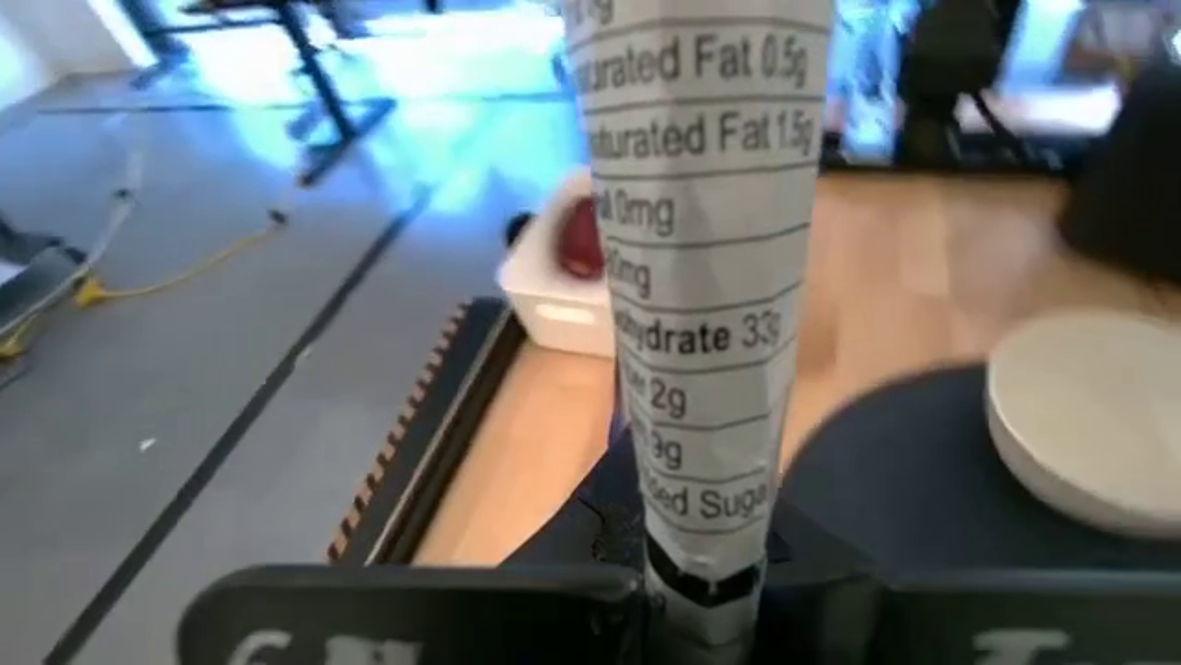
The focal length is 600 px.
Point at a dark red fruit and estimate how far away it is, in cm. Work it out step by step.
Position in the image: (580, 252)
Opposite edges: (571, 208), (585, 280)
Span in the image = sqrt((585 - 571)**2 + (280 - 208)**2) = 73 px
Real span ~ 7.7 cm
Distance = focal length * real span / span in the image = 600 * 7.7 / 73 = 63.3 cm
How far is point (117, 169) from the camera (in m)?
3.210
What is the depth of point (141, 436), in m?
1.824
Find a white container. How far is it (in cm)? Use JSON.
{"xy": [560, 303], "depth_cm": 52.0}
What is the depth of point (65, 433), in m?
1.891
